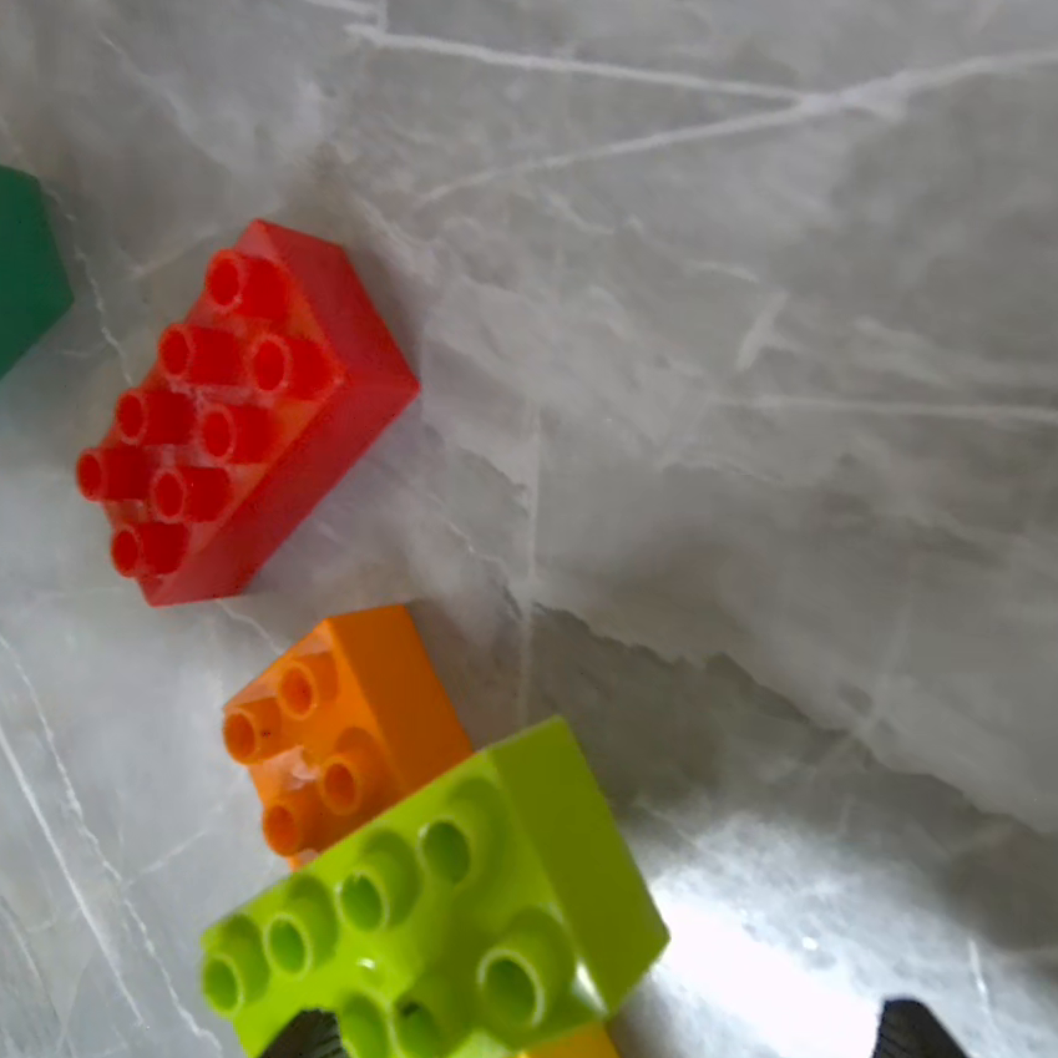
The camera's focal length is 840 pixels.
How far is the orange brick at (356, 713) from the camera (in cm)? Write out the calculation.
True size ≈ 3.6 cm
Opposite edges: (253, 780), (432, 666)
Apparent size = sqrt((432 - 253)^2 + (780 - 666)^2) = 212 px
Distance from the camera = focal length * true size / apparent size = 840 * 3.6 / 212 = 14.3 cm
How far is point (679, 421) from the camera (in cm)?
12.5
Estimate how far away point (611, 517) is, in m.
0.132
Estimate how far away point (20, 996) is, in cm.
23.2
